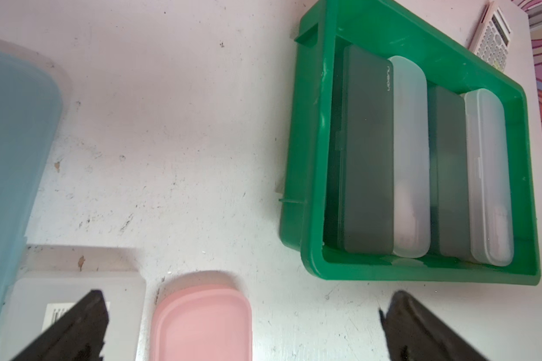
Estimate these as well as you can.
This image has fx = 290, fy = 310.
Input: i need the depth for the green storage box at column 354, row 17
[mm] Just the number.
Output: 303
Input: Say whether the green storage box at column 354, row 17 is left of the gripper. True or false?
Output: false
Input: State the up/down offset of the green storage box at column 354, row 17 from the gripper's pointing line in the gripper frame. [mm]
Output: up: 61
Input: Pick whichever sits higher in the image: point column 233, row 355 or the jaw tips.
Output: the jaw tips
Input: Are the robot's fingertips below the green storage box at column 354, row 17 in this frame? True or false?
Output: true
